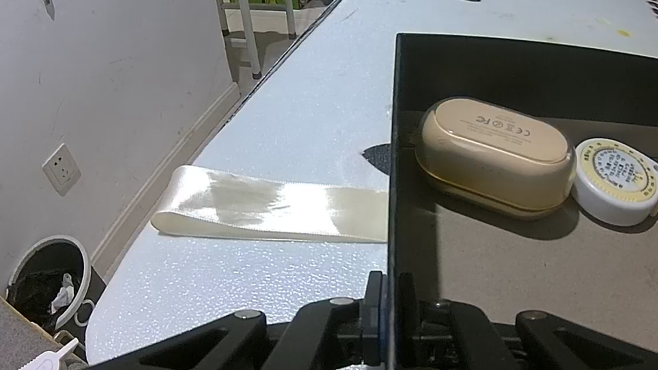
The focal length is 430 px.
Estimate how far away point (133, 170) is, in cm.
103.6
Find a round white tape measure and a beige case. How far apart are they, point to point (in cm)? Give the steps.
Round white tape measure: at (620, 182), depth ≈ 19.2 cm
Beige case: at (495, 159), depth ≈ 17.6 cm
Difference in the image plane ≈ 7.0 cm
Depth difference = 19.2 - 17.6 = 1.6 cm
Total distance = sqrt(difference in the image plane^2 + depth difference^2) = sqrt(7.0^2 + 1.6^2) = 7.2 cm
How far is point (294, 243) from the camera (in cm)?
18.8
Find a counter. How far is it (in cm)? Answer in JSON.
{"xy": [289, 106], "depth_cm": 26.0}
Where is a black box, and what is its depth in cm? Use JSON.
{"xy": [567, 60], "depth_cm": 19.2}
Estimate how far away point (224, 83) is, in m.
1.380
